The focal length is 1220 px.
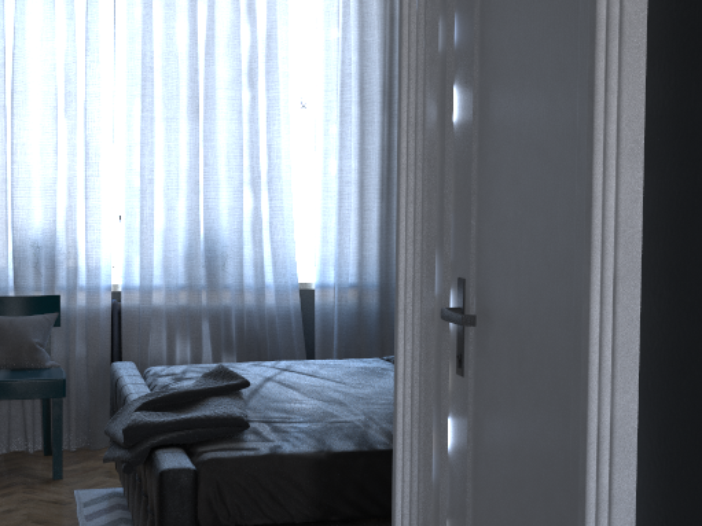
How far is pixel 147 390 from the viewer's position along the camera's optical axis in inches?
185

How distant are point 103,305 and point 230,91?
126 centimetres

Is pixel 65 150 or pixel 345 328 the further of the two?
pixel 345 328

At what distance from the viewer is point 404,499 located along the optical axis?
2.77 metres

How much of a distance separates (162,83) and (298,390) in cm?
238

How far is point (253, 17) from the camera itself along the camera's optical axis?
618 centimetres

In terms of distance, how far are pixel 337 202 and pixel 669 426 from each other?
4.70m

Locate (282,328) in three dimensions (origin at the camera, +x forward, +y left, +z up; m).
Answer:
(6.30, 0.36, -0.34)

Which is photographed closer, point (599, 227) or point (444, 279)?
point (599, 227)

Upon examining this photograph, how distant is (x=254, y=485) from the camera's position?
3.62 m

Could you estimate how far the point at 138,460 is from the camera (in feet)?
12.0

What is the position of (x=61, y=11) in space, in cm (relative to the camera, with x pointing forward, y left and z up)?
(598, 144, 125)

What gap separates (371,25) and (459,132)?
3871 millimetres

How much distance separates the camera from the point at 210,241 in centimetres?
620

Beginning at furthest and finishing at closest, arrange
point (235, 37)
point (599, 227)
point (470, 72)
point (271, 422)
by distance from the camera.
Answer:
point (235, 37) > point (271, 422) > point (470, 72) > point (599, 227)

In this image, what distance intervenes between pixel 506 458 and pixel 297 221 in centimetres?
449

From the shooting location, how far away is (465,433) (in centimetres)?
260

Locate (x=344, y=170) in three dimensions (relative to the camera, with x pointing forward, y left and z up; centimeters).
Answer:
(637, 4, 48)

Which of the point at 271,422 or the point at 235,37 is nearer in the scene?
the point at 271,422

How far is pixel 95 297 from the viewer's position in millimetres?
6087

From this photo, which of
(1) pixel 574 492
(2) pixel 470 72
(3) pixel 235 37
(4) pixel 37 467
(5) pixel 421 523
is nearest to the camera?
(1) pixel 574 492

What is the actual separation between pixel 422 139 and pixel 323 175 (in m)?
3.69

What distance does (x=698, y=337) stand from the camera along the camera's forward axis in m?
1.66
